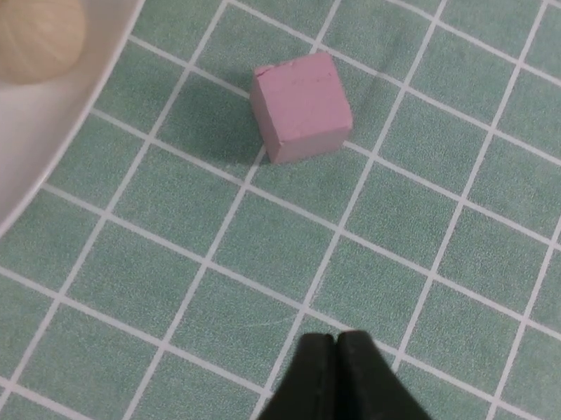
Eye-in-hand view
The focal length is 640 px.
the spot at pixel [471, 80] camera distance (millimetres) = 315
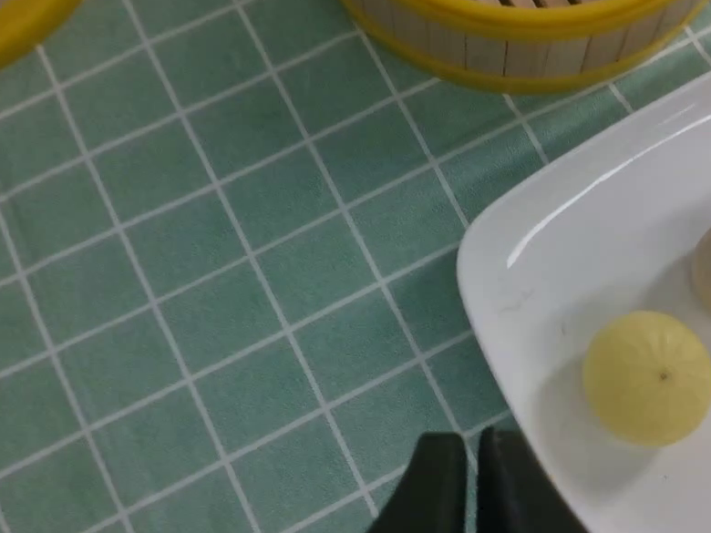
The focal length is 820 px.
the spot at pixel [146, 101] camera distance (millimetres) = 414
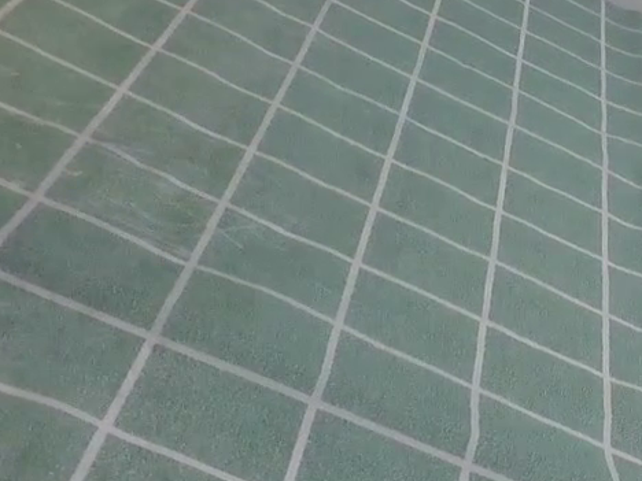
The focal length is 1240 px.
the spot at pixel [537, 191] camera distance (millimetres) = 512
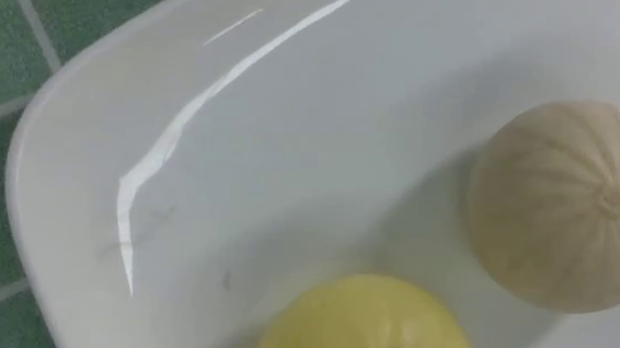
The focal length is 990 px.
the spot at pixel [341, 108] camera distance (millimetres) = 246
